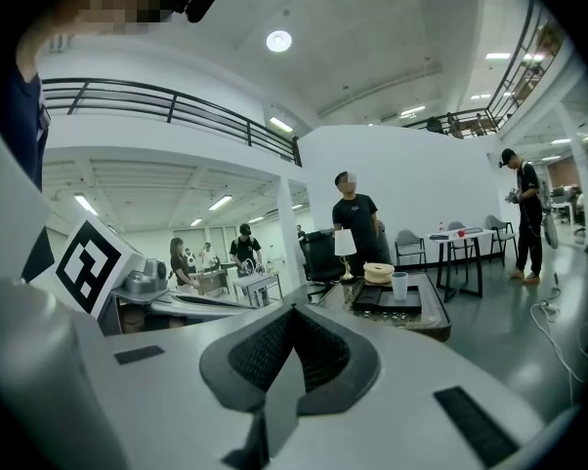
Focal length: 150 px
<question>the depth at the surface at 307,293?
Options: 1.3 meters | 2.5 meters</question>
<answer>2.5 meters</answer>
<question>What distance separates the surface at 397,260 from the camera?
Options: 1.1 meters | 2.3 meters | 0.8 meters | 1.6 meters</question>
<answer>2.3 meters</answer>
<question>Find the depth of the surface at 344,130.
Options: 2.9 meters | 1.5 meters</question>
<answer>2.9 meters</answer>
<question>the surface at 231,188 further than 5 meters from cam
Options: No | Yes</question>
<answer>No</answer>
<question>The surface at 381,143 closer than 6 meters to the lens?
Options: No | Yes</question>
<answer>Yes</answer>
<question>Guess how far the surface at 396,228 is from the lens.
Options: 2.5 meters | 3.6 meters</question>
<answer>2.5 meters</answer>
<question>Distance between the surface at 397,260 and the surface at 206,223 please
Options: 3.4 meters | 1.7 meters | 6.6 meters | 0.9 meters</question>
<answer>6.6 meters</answer>
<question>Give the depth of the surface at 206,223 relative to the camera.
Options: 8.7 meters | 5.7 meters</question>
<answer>5.7 meters</answer>
